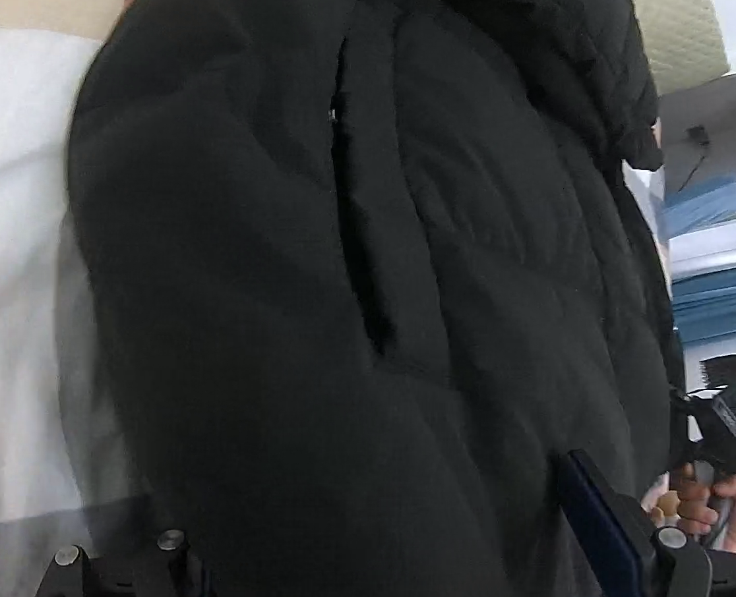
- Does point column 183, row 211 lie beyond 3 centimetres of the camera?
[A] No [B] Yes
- [B] Yes
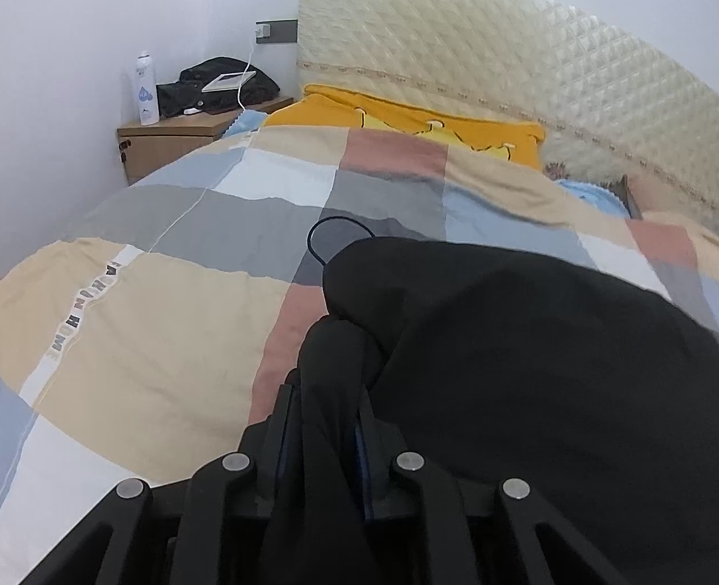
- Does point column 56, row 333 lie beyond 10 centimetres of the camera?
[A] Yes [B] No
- [A] Yes
